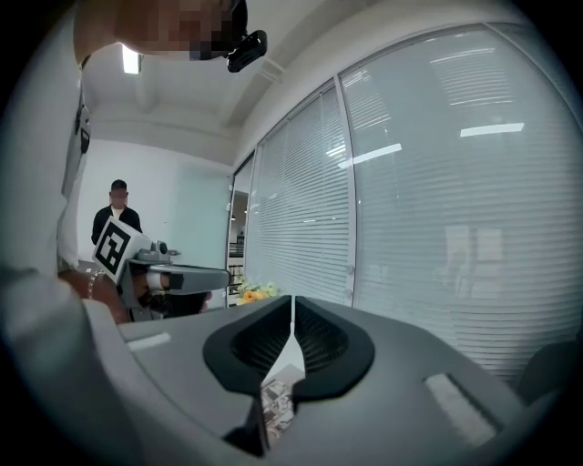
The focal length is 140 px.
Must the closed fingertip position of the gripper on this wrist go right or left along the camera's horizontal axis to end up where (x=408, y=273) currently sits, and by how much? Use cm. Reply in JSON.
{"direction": "right", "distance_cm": 37.5}

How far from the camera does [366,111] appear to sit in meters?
0.50

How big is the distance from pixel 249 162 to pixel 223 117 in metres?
1.25

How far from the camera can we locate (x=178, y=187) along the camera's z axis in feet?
5.22

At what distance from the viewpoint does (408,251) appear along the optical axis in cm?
36.4

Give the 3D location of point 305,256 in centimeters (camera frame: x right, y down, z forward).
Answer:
(6.1, 14.4, 70.2)

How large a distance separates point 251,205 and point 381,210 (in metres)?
1.16

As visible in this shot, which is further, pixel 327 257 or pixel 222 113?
pixel 222 113

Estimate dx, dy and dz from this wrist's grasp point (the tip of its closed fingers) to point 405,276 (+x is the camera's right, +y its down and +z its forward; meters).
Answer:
(0.369, 0.102, 0.252)

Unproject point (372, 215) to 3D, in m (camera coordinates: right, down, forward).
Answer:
(0.293, -0.050, 0.473)

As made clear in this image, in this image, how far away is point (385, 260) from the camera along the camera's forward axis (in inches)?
16.44

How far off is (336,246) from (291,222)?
1.107ft

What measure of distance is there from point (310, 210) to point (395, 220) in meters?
0.41

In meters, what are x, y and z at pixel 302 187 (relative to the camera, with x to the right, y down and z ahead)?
(0.053, -0.244, 0.786)

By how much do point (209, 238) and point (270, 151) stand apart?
4.901ft

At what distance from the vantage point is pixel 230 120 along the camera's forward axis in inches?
78.44

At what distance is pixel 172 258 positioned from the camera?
148.1cm

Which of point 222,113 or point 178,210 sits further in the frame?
point 222,113

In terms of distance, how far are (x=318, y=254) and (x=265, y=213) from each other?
61.6cm

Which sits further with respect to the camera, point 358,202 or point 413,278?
point 358,202

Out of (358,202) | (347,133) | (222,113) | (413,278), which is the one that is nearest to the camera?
(413,278)

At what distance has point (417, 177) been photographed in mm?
353

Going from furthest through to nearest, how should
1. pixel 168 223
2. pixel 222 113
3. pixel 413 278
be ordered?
pixel 222 113 → pixel 168 223 → pixel 413 278

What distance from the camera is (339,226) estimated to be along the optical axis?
57.2cm

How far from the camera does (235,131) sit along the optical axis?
7.234ft

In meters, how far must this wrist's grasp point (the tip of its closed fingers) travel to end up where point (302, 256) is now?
0.62

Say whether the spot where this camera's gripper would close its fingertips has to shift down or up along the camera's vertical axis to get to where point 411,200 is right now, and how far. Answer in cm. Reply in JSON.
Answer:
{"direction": "up", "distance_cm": 14.5}
